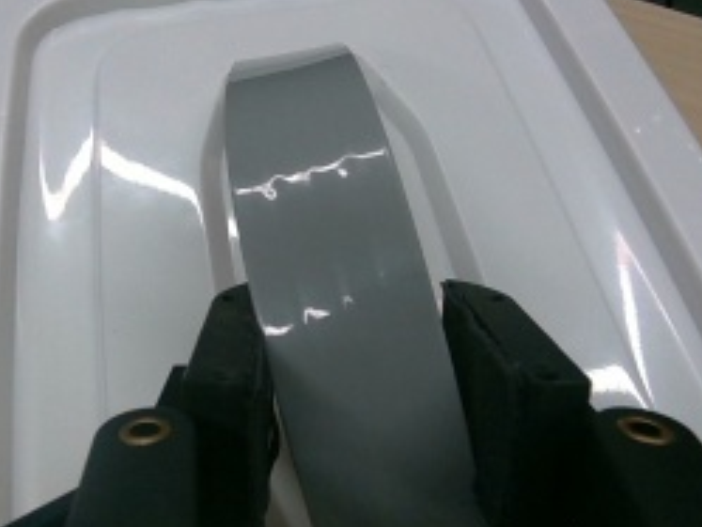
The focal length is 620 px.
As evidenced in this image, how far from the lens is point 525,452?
0.260 feet

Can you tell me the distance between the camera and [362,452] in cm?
9.1

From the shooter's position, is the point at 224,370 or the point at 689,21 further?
the point at 689,21

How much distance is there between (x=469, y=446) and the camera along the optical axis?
9.3cm

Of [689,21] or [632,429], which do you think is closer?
[632,429]

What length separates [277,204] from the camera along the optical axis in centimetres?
10.5

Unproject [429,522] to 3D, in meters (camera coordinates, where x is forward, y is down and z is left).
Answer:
(0.091, 0.039, -0.012)

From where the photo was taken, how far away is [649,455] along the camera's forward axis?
0.07m

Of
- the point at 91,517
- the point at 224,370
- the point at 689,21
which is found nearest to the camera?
the point at 91,517

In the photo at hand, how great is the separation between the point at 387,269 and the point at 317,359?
1.9 cm

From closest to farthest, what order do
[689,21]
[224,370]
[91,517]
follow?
[91,517] < [224,370] < [689,21]

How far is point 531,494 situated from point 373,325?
0.03 m

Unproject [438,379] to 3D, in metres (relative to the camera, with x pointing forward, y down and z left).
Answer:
(0.094, 0.018, -0.013)

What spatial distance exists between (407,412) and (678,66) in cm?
34.0

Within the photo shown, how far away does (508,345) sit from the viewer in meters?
0.09

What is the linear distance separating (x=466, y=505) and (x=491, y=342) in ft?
0.08

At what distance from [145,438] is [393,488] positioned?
0.04 metres

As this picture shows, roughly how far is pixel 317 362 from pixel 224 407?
2.1cm

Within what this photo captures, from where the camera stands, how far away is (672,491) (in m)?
0.06

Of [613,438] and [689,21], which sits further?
[689,21]

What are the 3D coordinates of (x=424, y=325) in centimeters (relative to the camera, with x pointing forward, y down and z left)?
(9.6, 1.0, -1.1)

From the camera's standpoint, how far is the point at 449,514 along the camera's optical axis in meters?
0.09

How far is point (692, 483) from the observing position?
0.211 ft
